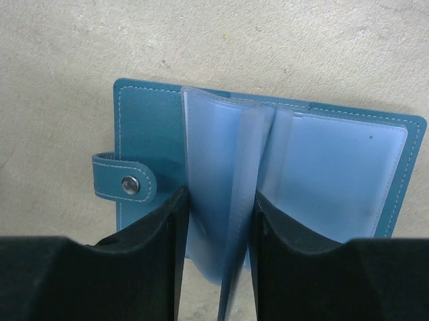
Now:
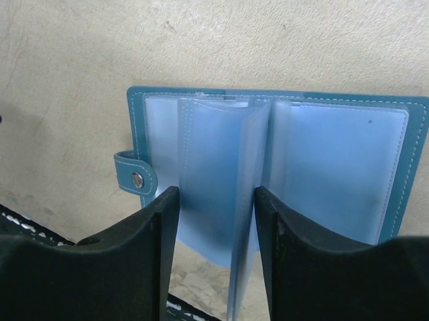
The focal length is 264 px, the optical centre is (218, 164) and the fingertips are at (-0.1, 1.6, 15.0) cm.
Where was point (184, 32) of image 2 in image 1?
[181, 72]
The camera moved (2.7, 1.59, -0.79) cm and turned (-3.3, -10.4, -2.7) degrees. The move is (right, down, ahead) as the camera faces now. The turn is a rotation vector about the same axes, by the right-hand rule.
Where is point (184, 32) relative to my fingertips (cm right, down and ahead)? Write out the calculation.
Same point in image 1: (181, 72)
Lens distortion: small
Corrected for the turn = (181, 72) rotated by (3.3, 10.4, 2.7) degrees = (234, 55)
Shift in x = 234 - 184 = 50 px
Pixels from centre = 234 - 218 = 16 px
Depth = (focal length * move right - pixels from centre * move ahead) / shift = (264 * 2.7 - 16 * (-0.79)) / 50 = (712.8 - (-12.64)) / 50 = 725.44 / 50 = 14.5 cm
Right of the camera = (x - centre x) * depth / focal length = (184 - 218) * 14.5 / 264 = -1.9 cm
Down from the camera = (y - centre y) * depth / focal length = (32 - 164) * 14.5 / 264 = -7.2 cm
Offset = (right, down, depth) - fingertips = (-1.9, -7.2, 14.5) - (-0.1, 1.6, 15.0) = (-1.8, -8.8, -0.5) cm
Between the fingers? no
